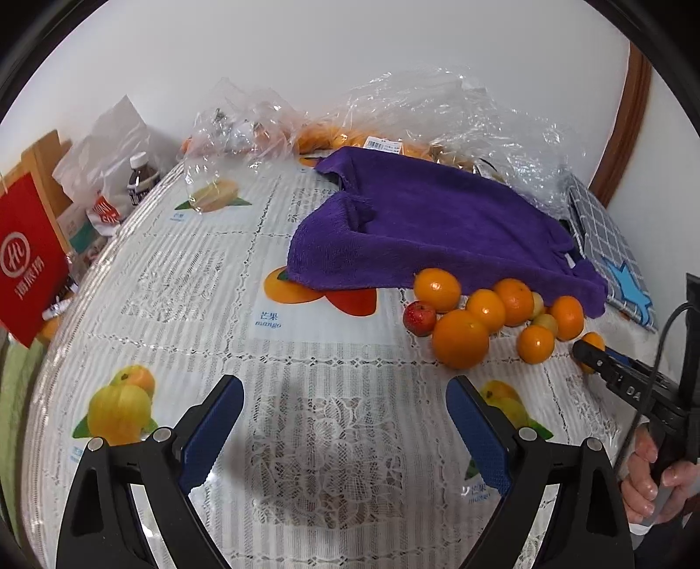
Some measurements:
Relative to the camera, the spot at x=393, y=313 sits at a depth of 19.2 centimetres.
The z-distance from the camera to the spot at x=141, y=214 is 23.3 centimetres.
The spot at x=389, y=326 is at a depth of 18.3 centimetres.
Measured from the camera, the spot at x=278, y=135 is 29.6 centimetres away.
